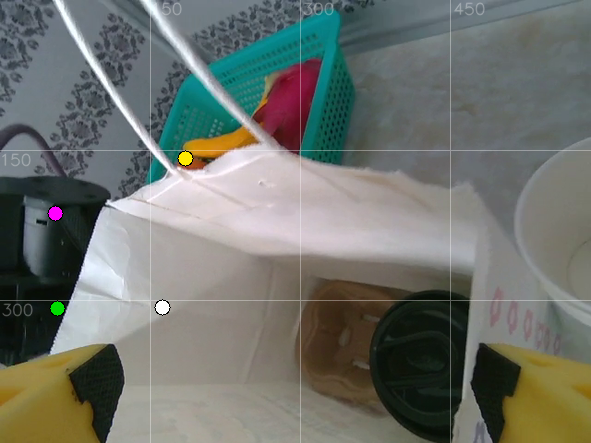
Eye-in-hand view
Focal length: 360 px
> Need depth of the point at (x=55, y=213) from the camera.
0.220 metres.
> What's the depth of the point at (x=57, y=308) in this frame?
0.244 metres.
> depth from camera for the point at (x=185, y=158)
0.593 metres.
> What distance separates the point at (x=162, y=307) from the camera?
0.254 metres.
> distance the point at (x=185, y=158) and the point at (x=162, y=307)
0.388 metres.
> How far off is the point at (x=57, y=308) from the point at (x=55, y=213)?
0.070 metres.
